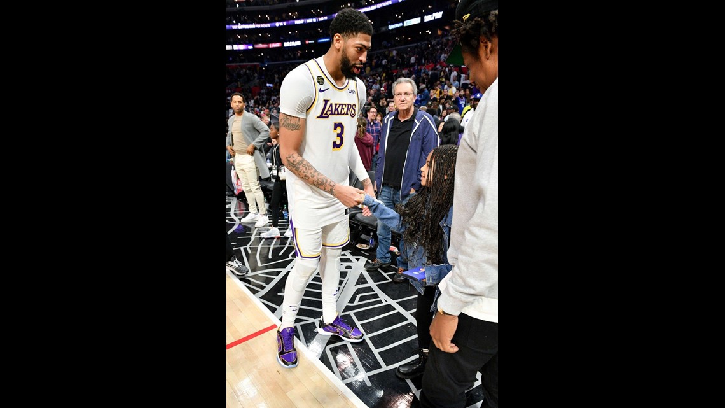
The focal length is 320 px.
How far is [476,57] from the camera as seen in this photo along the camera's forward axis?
103 cm

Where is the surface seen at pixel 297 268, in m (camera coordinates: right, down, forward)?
(-0.44, 0.43, 2.17)

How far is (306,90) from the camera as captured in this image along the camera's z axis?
6.17 ft

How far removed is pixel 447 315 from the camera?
1.07 m

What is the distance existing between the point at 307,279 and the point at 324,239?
31cm

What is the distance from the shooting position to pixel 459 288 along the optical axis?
3.17 ft

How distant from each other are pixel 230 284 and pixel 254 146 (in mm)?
2168

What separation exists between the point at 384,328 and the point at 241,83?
99.9ft

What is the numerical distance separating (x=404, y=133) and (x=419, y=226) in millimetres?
2084

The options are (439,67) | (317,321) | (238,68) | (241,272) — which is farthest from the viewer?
(238,68)

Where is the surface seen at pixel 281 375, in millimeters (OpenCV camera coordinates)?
(-532, 1122, 2100)

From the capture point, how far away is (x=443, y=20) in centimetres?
2086

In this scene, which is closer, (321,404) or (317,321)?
(321,404)

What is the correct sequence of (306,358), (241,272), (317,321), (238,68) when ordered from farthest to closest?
(238,68)
(241,272)
(317,321)
(306,358)

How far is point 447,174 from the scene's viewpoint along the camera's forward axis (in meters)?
1.53

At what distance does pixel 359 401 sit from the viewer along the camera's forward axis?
1.88 meters

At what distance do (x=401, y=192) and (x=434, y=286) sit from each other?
189 cm

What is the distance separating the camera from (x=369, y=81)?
67.1 feet

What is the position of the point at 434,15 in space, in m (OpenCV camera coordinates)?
(4.63, -12.19, 20.73)

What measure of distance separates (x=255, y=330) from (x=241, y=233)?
2.47m

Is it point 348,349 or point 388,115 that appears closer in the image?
point 348,349

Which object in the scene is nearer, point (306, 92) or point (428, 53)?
point (306, 92)

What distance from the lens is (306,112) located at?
195 centimetres
